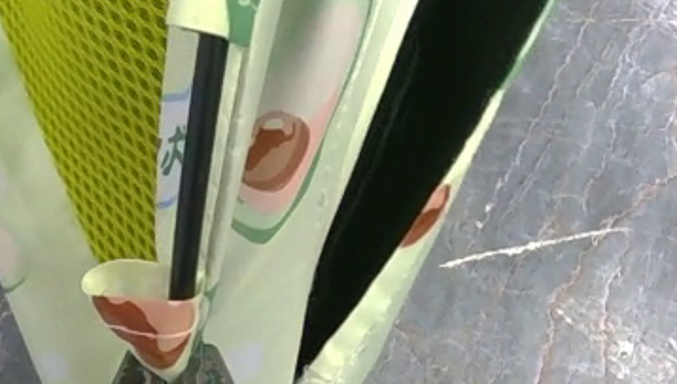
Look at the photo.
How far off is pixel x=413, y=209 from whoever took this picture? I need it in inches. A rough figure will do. 6 in
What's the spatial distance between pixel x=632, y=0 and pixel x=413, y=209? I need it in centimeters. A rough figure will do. 22 cm
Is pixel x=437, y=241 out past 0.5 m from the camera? no
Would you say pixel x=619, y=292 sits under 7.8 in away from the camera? no
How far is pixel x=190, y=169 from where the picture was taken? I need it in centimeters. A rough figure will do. 11 cm
